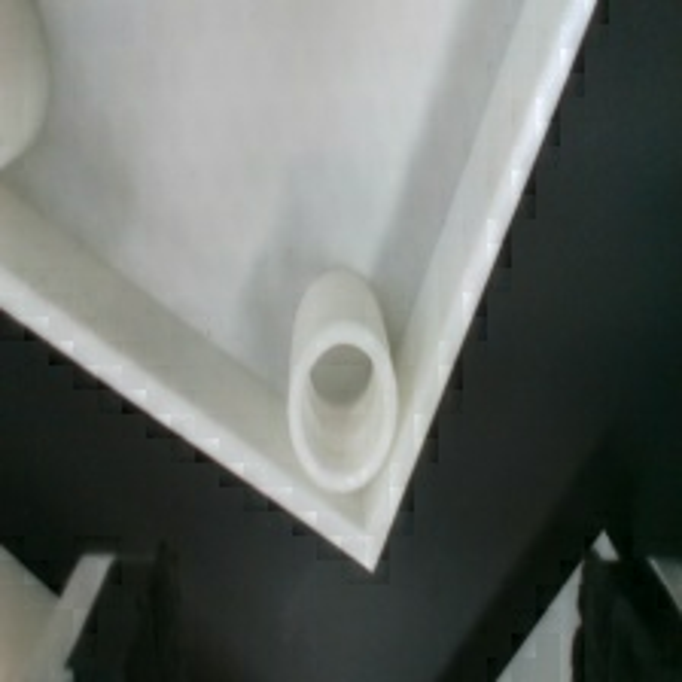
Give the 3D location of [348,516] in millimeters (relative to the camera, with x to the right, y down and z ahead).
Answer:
(1, 33, 155)

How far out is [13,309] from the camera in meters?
0.130

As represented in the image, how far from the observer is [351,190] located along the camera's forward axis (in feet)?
0.512

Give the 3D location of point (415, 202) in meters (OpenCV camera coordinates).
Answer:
(0.023, -0.025, 0.158)

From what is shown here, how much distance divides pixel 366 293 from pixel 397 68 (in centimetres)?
4.1

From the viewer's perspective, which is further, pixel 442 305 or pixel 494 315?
pixel 494 315

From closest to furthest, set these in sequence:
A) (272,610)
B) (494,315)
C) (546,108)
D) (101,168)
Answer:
(546,108) < (101,168) < (494,315) < (272,610)

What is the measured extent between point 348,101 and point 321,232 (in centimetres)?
2.5

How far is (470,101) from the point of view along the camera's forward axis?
0.152m

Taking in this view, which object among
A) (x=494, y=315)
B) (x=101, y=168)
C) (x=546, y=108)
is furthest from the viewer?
(x=494, y=315)

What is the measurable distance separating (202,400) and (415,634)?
0.109m

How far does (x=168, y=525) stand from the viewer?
17.9 cm

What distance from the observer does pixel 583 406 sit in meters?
0.182

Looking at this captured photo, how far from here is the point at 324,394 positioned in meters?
0.171

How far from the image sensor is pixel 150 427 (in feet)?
0.556

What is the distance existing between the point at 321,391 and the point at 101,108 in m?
0.085

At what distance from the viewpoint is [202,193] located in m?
0.152

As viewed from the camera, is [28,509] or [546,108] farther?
[28,509]

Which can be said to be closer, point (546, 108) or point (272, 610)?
point (546, 108)

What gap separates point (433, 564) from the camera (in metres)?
0.193

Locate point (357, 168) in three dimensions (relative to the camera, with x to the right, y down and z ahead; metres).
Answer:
(0.004, -0.030, 0.155)

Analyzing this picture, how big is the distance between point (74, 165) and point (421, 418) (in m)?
0.114

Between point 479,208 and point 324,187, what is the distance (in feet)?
0.160
